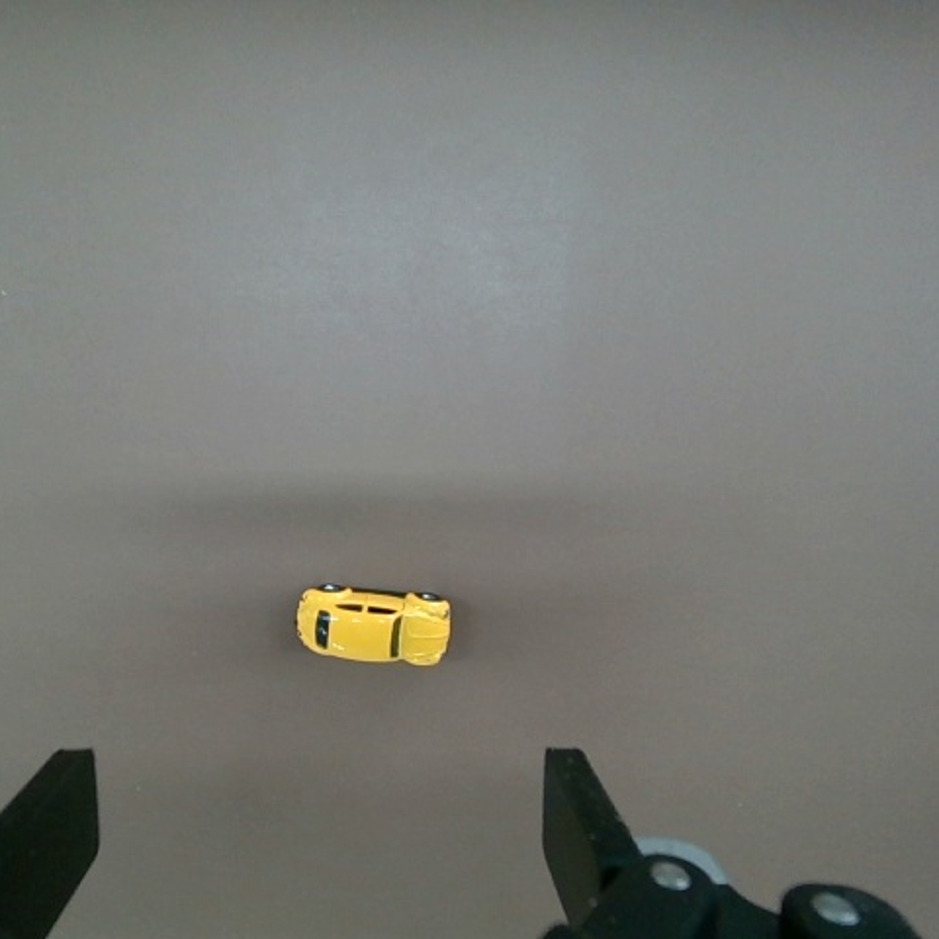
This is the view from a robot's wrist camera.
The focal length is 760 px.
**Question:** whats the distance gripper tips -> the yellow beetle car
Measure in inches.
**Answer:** 13.5 inches.

